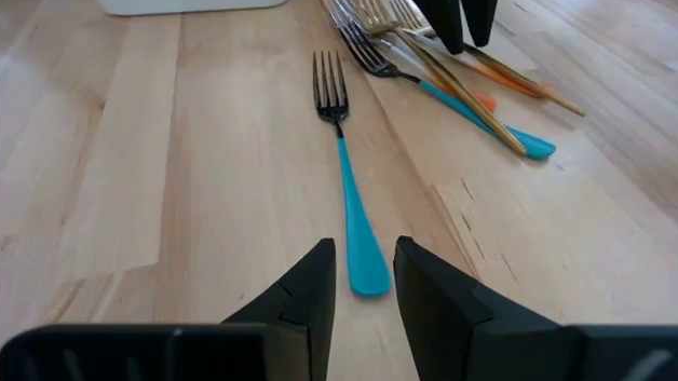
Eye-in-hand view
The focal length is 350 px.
Input: From this vantage point, how far off is pixel (139, 95) (centimeters)? Round it.
Output: 25 centimeters
Input: Does the camera see the lone blue-handled dark fork at (347, 179) from a shorter distance than pixel (239, 86)? Return a boolean.
Output: true
Input: Need to know the nearer one: pixel (46, 98) or pixel (557, 52).
Output: pixel (46, 98)
Input: Checking: how far is pixel (337, 246) from my camera right now (centimeters)? Round it.
Output: 17 centimeters
Input: Estimate the distance that separates the lone blue-handled dark fork at (347, 179) and pixel (139, 95). Report lengths in centimeters. Round it.
Output: 17 centimeters
Input: What's the distance from my viewpoint to pixel (245, 301) (centimeters)? Round it.
Output: 15 centimeters
Input: Give an estimate of the distance between pixel (557, 52) and pixel (245, 301). Report lengths in centimeters. Round it.
Output: 30 centimeters
Input: What's the depth to pixel (198, 22) (centimeters)? Round it.
Output: 32 centimeters
